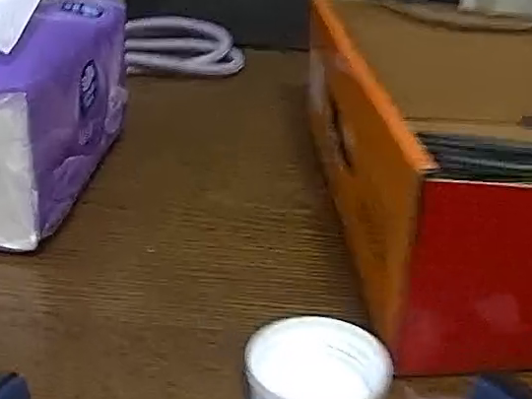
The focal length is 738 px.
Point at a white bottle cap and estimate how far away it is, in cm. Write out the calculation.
Position in the image: (319, 375)
Endpoints: (245, 379), (392, 379)
Span in the image = 392 − 245 = 147 px
Real span ≈ 4.2 cm
Depth = focal length × real span ÷ span in the image = 738 × 4.2 ÷ 147 = 21.1 cm
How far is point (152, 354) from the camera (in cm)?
23.4
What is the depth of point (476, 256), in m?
0.20
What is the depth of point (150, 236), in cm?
29.9
